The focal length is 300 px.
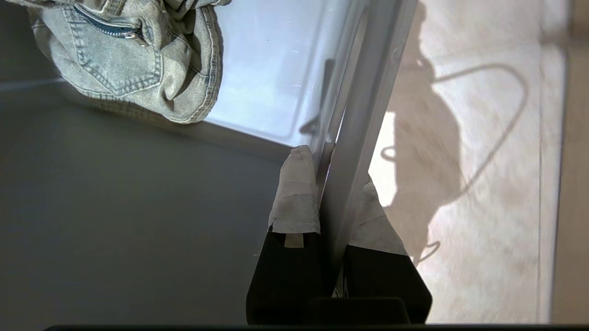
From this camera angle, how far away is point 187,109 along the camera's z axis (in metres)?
0.303
